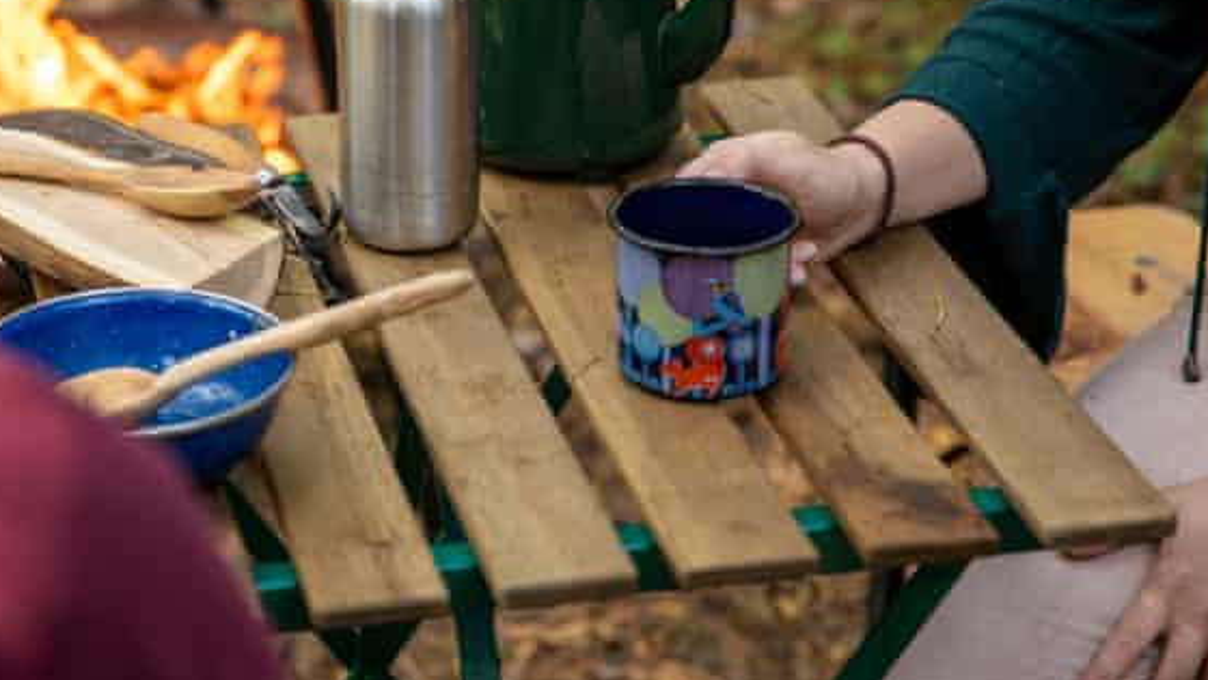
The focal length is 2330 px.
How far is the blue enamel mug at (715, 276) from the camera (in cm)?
155.7
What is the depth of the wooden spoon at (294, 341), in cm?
144.9
